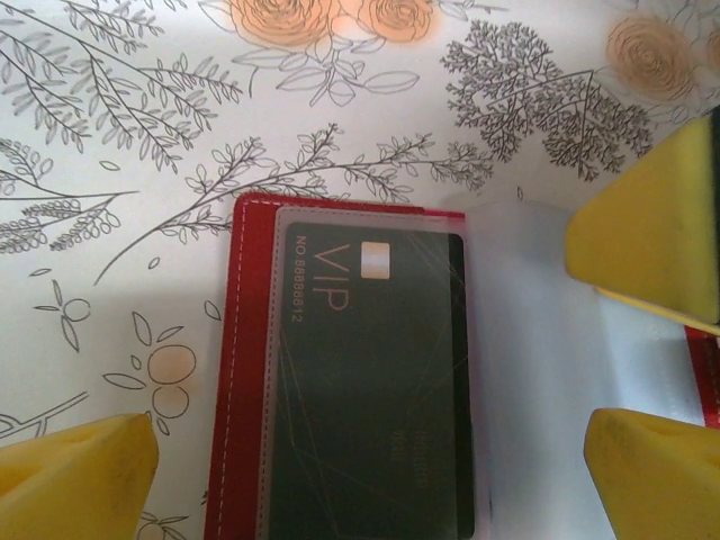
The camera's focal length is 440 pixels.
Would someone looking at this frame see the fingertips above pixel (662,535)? Yes.
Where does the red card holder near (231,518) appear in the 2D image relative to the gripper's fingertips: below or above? The red card holder near (231,518) appears below the gripper's fingertips in the 2D image.
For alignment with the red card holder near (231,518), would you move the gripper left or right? From what I can see, left.
